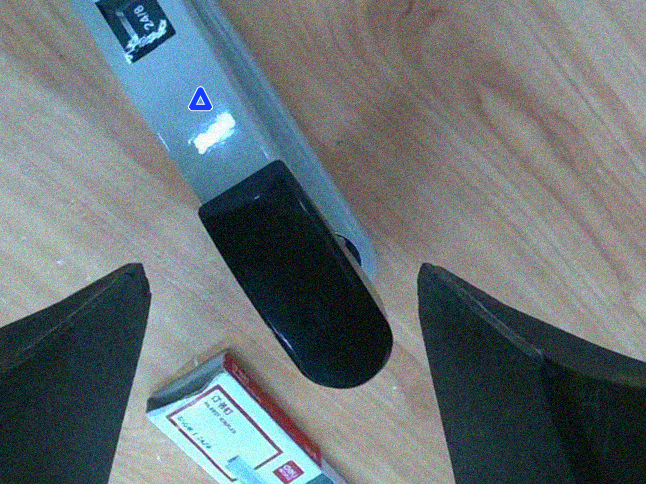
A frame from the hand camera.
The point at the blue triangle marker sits 123 mm from the camera.
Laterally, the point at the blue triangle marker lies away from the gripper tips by 14 mm left.
